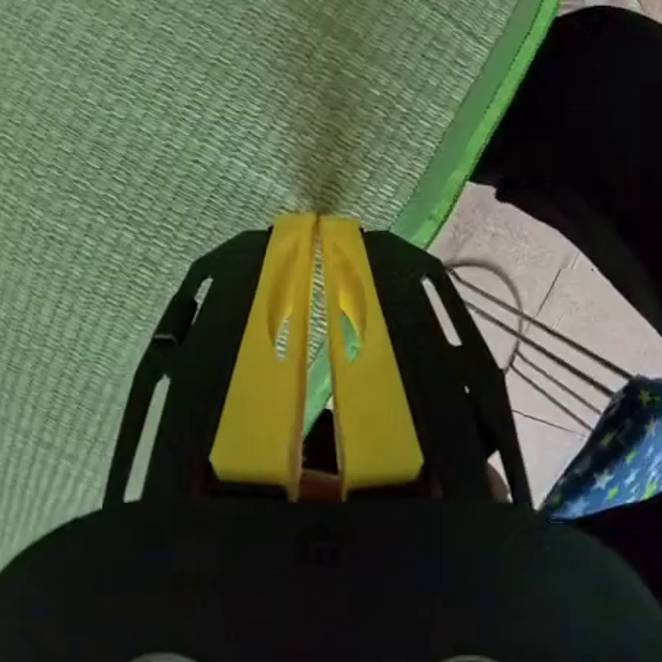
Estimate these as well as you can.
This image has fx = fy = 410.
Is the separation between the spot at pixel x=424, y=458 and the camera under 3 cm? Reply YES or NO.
NO.

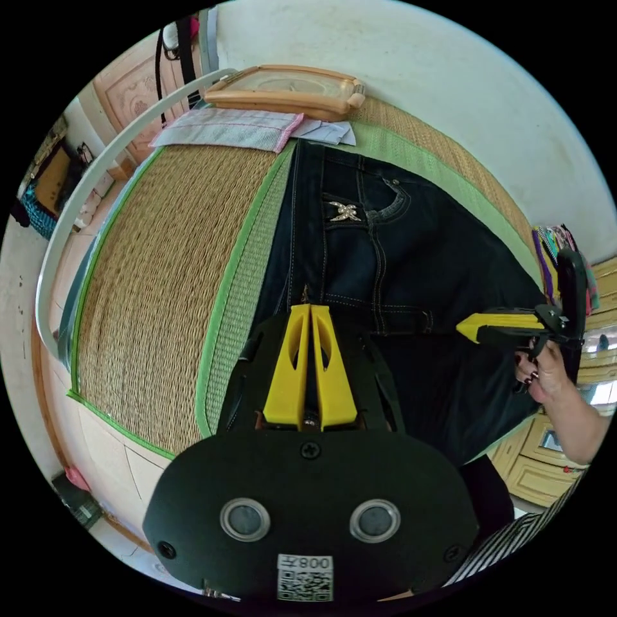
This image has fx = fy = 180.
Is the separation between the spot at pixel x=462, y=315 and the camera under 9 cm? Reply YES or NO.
NO.

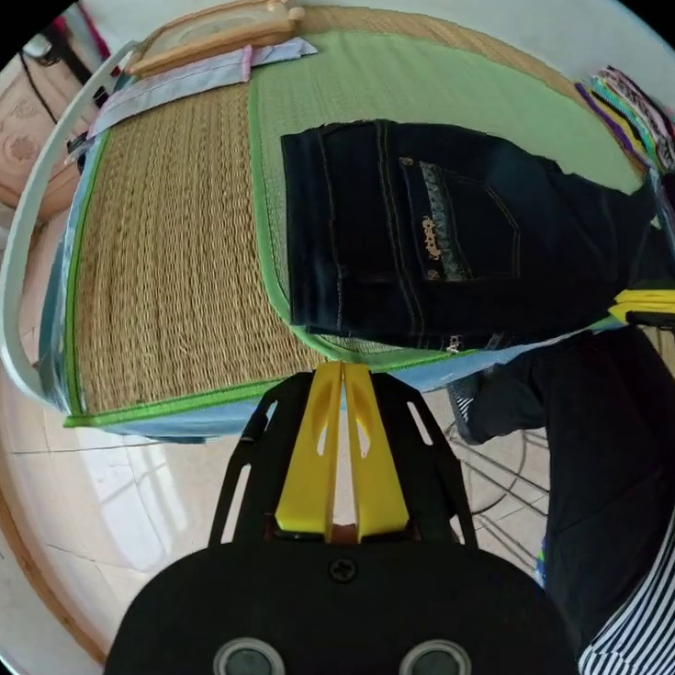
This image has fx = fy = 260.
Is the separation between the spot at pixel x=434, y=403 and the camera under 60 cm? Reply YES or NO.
NO.

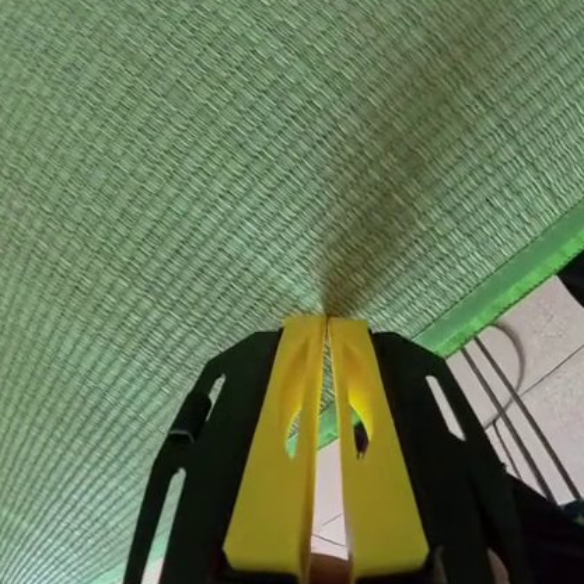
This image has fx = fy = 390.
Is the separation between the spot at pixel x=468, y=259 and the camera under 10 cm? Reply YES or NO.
NO.

